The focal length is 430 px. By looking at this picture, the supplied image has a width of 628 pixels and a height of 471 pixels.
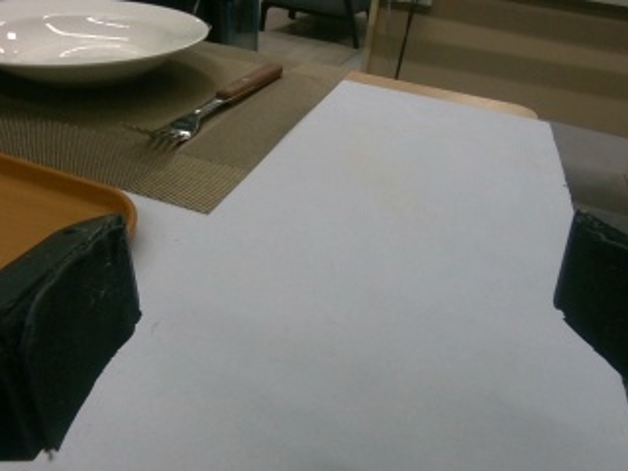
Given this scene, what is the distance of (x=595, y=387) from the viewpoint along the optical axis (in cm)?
16.2

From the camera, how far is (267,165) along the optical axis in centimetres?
27.6

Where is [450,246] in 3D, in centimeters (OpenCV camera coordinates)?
(7.2, 0.6, 22.6)

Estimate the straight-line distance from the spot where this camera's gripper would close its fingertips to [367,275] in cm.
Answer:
9.2

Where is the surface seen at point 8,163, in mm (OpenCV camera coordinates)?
(-167, -39, 232)

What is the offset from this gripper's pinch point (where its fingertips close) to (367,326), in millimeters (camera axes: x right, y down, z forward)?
(13, 31, 65)

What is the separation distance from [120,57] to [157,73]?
42 mm

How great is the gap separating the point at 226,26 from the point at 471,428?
1.752m

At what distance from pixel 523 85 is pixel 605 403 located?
4.763ft

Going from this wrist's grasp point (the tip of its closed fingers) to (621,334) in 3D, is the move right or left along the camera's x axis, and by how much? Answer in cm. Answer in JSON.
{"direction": "right", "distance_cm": 4.7}

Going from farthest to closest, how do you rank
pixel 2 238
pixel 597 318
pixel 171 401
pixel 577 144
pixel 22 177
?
pixel 577 144 > pixel 22 177 > pixel 2 238 > pixel 171 401 > pixel 597 318

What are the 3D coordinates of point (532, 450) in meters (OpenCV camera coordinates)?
(0.073, 0.071, 0.140)

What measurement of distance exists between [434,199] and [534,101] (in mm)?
1364

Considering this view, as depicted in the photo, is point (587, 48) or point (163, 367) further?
point (587, 48)

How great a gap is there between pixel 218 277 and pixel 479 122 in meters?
0.283

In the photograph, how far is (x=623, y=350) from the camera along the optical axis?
3.06 inches

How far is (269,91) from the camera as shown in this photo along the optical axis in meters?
0.383

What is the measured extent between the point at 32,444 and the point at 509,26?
5.086ft

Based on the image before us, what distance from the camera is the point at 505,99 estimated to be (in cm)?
140.9

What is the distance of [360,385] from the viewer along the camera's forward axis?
15.5cm

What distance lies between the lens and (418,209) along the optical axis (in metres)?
0.252

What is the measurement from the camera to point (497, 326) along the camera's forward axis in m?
0.183

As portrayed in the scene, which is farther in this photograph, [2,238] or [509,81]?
[509,81]

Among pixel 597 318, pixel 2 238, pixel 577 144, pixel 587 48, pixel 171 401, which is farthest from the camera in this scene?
pixel 577 144

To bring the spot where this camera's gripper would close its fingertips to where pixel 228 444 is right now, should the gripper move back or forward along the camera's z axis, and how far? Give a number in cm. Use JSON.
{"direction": "forward", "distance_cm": 2.2}

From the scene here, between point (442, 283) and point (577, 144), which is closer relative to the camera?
point (442, 283)

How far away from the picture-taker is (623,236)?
0.077 m
